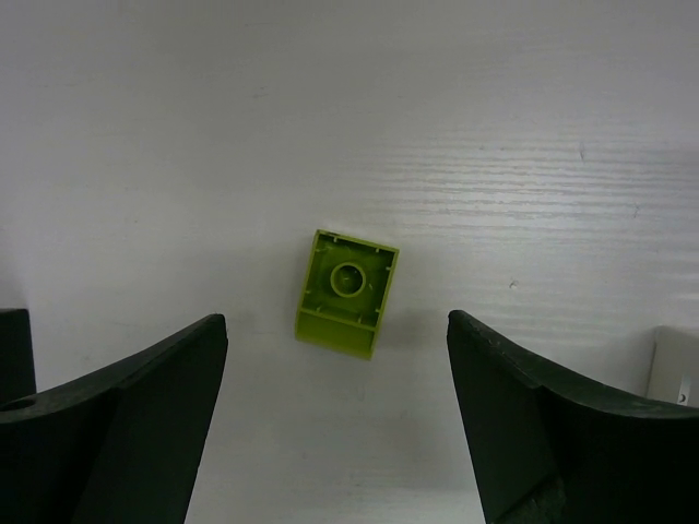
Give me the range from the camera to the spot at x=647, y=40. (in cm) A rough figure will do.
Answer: 17 cm
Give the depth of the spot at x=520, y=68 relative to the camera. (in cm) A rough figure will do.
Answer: 17 cm
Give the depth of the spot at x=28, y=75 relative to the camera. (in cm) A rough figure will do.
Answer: 20 cm
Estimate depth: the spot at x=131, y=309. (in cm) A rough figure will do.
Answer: 20 cm
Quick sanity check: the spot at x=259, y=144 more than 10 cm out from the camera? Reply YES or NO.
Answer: YES
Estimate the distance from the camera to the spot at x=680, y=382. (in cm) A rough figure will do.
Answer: 15 cm
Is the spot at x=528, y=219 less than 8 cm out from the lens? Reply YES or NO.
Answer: NO
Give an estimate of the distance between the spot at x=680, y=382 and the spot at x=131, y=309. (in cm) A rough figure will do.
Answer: 22 cm
